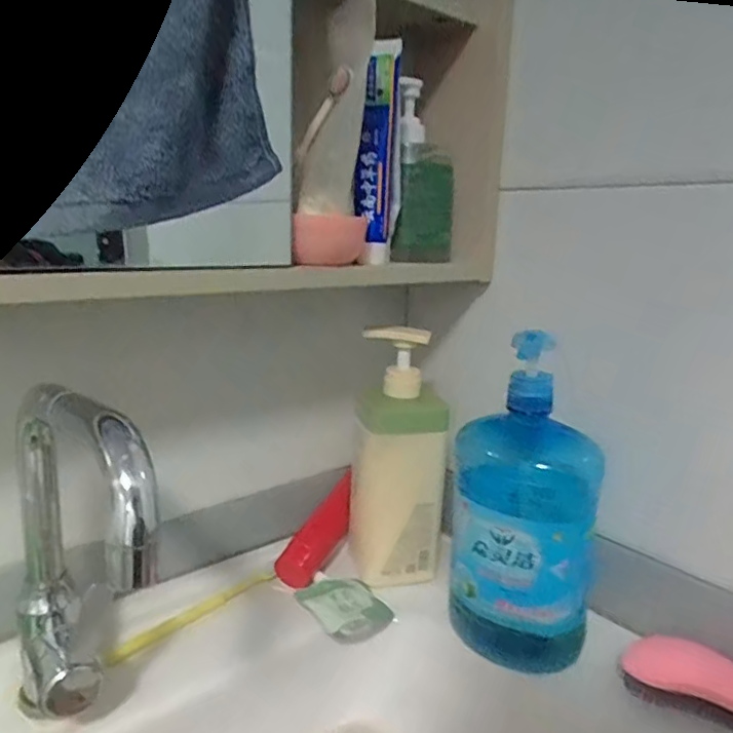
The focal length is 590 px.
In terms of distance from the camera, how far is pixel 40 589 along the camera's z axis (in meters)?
0.396

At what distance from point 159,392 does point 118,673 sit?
22.8 centimetres

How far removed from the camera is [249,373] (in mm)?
557

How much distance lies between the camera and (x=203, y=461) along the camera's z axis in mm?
568

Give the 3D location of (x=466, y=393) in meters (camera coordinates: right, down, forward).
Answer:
(0.143, 0.039, 0.845)

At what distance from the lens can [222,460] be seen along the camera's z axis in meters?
0.574

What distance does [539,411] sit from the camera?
447mm

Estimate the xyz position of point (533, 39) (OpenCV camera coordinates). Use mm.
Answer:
(159, -311, 562)

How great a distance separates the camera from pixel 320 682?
0.509 m

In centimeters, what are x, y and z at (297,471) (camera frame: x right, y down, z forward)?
(-7.0, 10.6, 59.3)

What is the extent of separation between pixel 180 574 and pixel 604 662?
0.377 metres

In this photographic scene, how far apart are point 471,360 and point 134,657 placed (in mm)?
524

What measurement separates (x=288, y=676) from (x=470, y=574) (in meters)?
0.181

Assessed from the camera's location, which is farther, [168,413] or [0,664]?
[168,413]

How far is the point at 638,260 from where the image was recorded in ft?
1.895

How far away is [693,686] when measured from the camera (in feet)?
1.379

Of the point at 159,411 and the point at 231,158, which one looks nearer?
the point at 231,158

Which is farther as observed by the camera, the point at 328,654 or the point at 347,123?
the point at 328,654

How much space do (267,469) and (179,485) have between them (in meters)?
0.084

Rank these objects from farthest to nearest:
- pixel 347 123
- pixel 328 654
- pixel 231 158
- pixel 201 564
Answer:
pixel 201 564, pixel 328 654, pixel 347 123, pixel 231 158

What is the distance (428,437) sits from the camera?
53.3 cm

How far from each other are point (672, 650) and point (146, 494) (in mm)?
413

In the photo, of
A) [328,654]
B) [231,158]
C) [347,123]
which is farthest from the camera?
[328,654]
